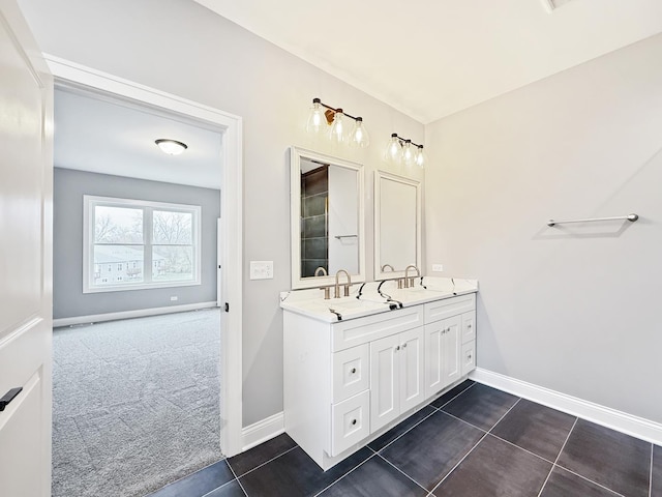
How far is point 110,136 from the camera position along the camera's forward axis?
138 inches

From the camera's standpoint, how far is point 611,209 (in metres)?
2.02

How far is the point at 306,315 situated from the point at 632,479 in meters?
1.97

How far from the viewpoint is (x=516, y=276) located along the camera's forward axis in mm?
2477

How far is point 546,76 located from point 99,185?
248 inches

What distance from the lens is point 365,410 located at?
1.72m

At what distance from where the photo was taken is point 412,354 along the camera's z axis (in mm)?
2041

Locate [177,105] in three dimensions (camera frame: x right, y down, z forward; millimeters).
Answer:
(-840, -784, 1578)

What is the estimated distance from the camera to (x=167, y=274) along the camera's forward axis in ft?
19.0

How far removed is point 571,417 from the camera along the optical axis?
212 centimetres

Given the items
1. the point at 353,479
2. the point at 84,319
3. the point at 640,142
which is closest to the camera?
the point at 353,479

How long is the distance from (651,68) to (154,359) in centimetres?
497

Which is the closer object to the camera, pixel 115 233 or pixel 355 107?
pixel 355 107

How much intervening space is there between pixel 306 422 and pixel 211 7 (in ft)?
8.29

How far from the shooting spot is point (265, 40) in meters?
1.93

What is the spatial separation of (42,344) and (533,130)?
3.36 metres

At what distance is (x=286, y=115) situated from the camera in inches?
79.7

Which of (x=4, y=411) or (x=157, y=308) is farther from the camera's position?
(x=157, y=308)

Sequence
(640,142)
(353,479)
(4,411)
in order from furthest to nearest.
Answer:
(640,142)
(353,479)
(4,411)

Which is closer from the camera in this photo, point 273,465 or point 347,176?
point 273,465

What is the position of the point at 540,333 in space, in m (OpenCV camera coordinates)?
(1.71, 0.70, 2.35)

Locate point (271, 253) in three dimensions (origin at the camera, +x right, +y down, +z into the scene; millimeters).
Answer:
(-400, 31, 1939)

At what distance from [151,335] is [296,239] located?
346 cm
